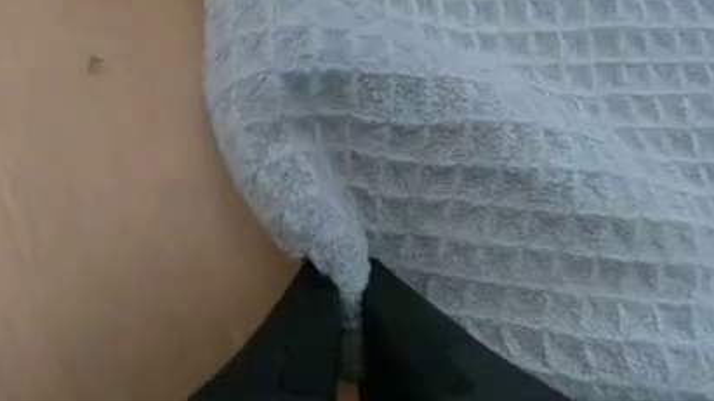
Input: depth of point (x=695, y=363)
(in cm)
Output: 12 cm.
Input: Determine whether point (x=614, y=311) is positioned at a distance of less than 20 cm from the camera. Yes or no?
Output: Yes.
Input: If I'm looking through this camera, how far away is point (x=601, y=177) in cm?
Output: 11 cm.
